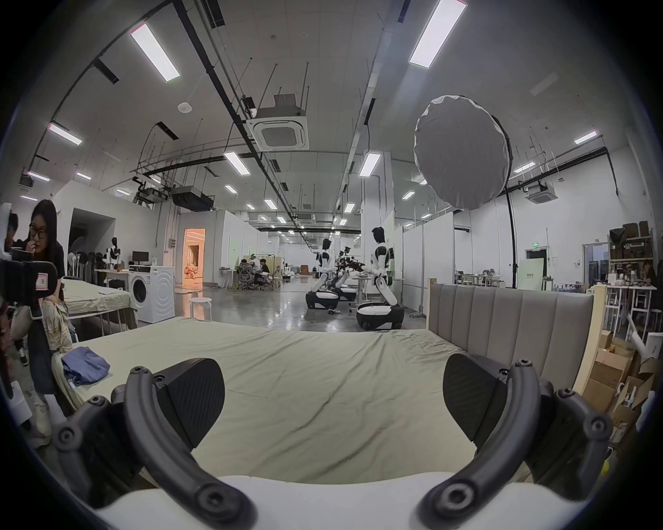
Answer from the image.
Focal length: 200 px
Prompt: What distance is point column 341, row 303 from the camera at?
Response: It's 196.2 inches away.

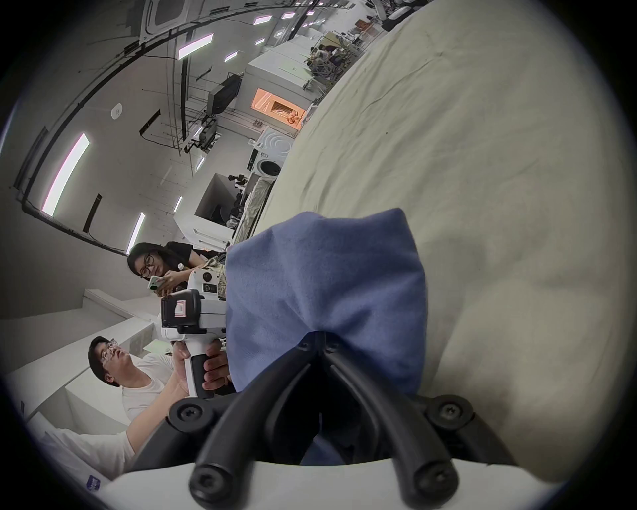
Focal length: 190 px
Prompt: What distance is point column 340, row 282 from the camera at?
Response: It's 3.5 inches away.

